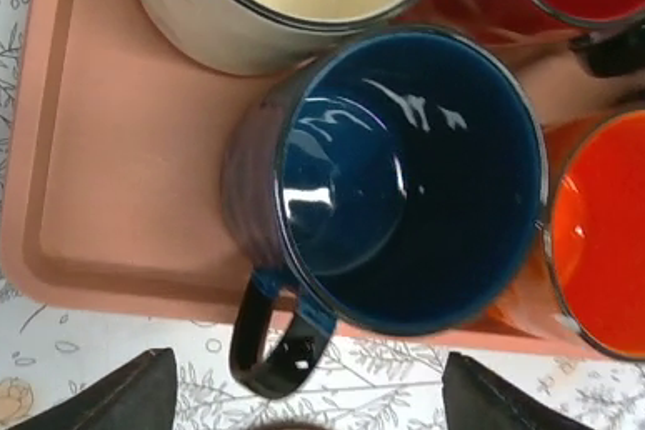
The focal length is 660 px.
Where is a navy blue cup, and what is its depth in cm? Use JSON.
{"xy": [385, 174], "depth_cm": 24.5}
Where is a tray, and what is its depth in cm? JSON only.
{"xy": [112, 207], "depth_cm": 24.5}
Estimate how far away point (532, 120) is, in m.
0.192
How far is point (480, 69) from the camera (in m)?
0.189
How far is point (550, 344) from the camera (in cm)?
29.1
